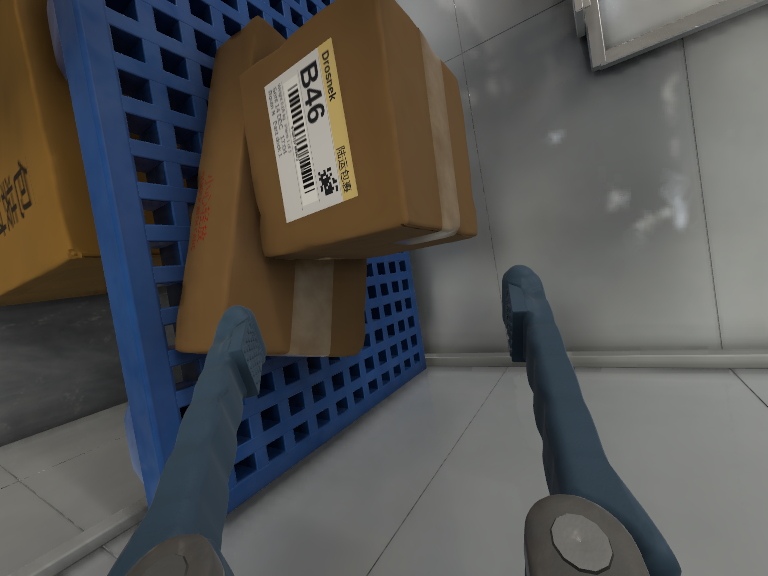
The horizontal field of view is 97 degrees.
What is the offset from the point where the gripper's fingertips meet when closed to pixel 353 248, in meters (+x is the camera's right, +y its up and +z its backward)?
(-0.025, 0.048, -0.126)

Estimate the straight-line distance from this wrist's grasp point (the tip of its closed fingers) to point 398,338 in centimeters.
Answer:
45.4

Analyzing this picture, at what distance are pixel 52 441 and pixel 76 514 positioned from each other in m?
0.40

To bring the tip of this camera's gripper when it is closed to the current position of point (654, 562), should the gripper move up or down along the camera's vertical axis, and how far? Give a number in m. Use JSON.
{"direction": "down", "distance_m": 0.034}

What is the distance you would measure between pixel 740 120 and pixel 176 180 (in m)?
0.69

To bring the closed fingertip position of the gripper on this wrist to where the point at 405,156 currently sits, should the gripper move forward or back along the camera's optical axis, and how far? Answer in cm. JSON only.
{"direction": "forward", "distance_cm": 5.1}

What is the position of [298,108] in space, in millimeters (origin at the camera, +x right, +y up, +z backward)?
(-66, 139, -261)

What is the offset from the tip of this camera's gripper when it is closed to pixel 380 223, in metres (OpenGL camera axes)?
(0.000, 0.057, -0.053)

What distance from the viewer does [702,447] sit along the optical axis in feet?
1.04

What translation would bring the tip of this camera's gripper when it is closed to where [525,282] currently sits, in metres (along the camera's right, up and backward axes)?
(0.066, 0.015, 0.025)

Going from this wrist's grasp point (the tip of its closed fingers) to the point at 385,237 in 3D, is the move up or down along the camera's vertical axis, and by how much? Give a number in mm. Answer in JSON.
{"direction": "up", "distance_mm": 52}

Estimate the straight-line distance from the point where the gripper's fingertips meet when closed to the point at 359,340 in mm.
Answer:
236

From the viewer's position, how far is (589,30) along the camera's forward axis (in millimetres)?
505

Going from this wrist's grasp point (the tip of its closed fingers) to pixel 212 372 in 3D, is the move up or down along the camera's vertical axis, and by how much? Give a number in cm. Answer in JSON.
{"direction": "down", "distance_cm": 2.0}

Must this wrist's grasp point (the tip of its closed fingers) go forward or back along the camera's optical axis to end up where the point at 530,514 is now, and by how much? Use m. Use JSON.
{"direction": "back", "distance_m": 0.113}

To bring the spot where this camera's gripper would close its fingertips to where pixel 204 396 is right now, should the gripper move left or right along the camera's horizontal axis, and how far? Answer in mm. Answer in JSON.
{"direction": "left", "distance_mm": 60}

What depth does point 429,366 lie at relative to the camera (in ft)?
2.34

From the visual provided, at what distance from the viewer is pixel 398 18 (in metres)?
0.24

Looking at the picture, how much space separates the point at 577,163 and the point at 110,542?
30.27 inches

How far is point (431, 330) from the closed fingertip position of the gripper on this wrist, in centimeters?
57.1
